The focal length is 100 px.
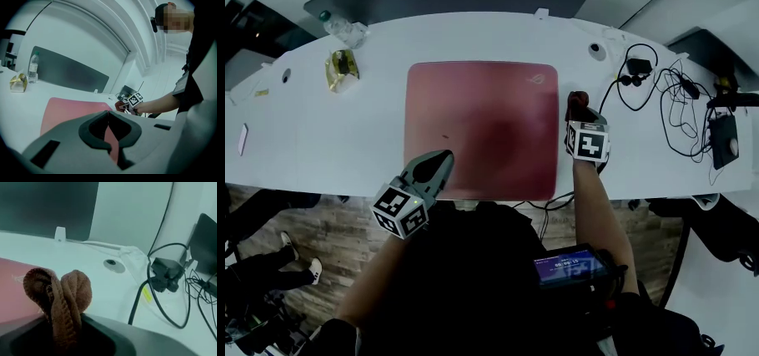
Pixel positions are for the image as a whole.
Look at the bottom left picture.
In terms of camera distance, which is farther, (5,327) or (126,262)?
(126,262)

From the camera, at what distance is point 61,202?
26.9cm

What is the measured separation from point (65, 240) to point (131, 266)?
0.788 feet

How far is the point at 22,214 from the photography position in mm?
254

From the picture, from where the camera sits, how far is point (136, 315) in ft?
0.691

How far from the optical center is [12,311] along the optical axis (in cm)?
11.4

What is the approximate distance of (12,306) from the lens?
4.65 inches

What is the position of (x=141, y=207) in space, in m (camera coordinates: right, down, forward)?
(0.207, -0.332, 0.570)

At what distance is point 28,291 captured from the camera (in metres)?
0.075

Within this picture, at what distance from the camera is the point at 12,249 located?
21.9 centimetres

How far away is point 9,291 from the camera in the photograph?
133 millimetres

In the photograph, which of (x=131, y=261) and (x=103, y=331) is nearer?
(x=103, y=331)

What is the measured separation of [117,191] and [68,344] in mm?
643

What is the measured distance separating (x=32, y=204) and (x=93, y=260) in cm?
28.5

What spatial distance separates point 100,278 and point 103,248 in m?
0.169

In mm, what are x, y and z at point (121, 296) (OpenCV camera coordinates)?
(30, 59, 238)

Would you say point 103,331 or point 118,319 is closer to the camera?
point 103,331
